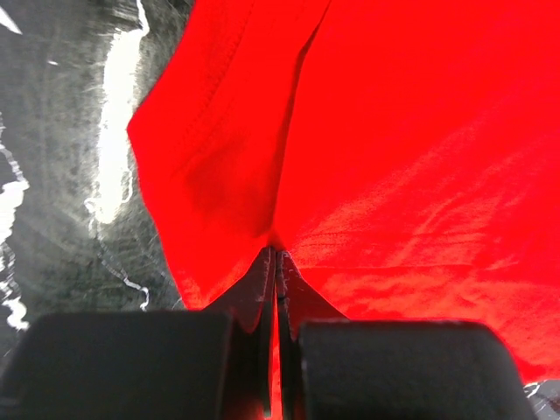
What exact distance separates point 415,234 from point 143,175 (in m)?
0.141

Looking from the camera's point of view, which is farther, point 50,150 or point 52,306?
point 52,306

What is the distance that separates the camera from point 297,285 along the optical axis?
102 mm

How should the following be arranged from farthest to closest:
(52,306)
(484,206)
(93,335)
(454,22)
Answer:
(484,206) → (52,306) → (454,22) → (93,335)

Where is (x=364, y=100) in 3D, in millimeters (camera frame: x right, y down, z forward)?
(34, -47, 141)

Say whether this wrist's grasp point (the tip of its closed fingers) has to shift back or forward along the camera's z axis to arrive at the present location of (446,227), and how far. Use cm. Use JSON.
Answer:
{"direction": "forward", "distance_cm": 4.0}

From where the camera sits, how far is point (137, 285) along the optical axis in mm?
164

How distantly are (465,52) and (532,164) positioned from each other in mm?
78

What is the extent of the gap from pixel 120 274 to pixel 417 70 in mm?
158

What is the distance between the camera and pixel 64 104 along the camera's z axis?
0.117m

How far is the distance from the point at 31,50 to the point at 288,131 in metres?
0.091

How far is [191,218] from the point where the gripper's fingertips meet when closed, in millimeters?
42

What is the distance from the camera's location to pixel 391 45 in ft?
0.429

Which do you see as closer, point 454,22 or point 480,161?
point 454,22

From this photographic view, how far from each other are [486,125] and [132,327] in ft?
0.579

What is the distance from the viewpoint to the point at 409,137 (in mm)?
154

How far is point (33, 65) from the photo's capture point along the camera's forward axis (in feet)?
0.358

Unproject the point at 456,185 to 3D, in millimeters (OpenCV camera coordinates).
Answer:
(90, -14, 174)

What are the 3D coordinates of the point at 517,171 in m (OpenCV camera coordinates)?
(0.124, -0.022, 0.177)

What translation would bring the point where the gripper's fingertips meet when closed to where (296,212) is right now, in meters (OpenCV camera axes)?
(0.009, -0.020, 0.015)

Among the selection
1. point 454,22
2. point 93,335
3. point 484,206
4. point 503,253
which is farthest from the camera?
point 503,253

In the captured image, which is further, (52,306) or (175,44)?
(52,306)

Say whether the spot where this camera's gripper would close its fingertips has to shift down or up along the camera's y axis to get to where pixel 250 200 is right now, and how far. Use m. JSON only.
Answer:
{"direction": "up", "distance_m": 0.025}

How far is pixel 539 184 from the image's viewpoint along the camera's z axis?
0.184 meters

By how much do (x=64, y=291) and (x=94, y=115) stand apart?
0.285 ft

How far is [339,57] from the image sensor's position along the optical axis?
0.426 ft

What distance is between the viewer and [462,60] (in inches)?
5.52
